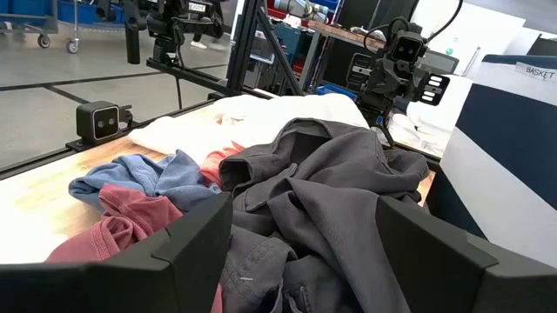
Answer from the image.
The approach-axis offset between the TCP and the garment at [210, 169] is 23.6 centimeters.
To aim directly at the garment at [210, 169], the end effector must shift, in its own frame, down.
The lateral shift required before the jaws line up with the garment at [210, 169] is 10.0 centimeters to the left.
